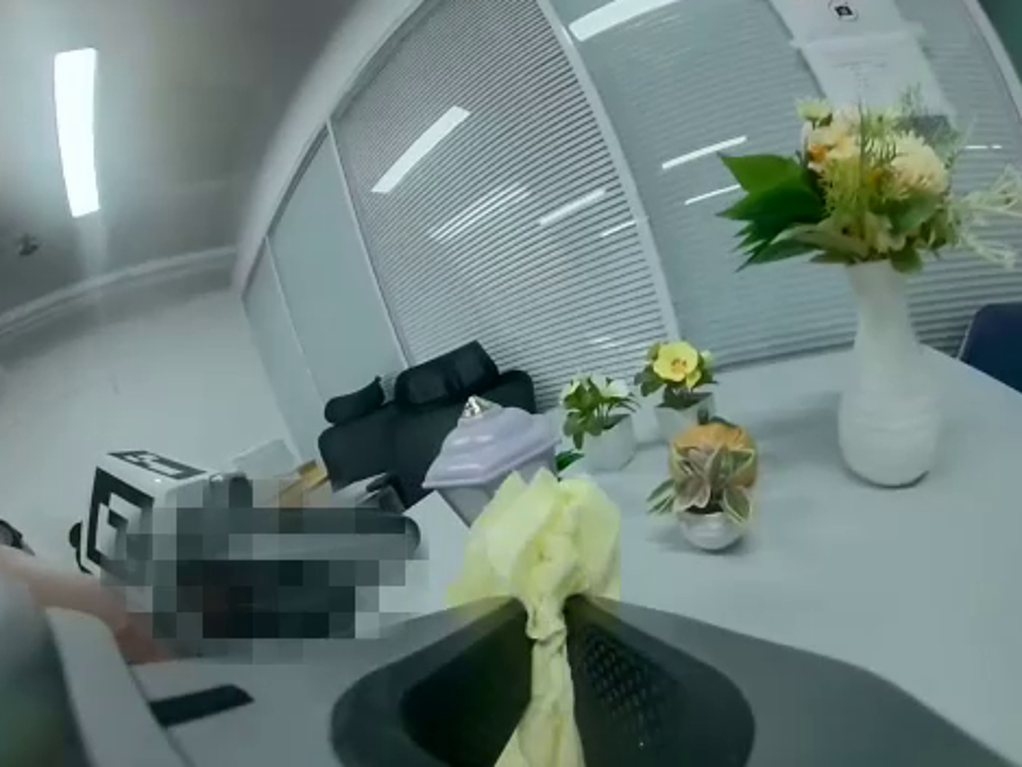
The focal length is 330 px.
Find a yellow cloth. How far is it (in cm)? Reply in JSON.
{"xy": [543, 541], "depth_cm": 10.7}
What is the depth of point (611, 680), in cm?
7.6
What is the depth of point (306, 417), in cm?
229.0
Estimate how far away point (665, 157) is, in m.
0.661
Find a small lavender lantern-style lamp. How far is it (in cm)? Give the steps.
Position in the image: (495, 441)
Endpoints: (461, 518), (524, 410)
Size in pixels = √((524 - 461)² + (518 - 410)²) = 125 px
Actual size ≈ 6.8 cm
Depth = focal length × actual size / size in pixels = 330 × 6.8 / 125 = 18.0 cm
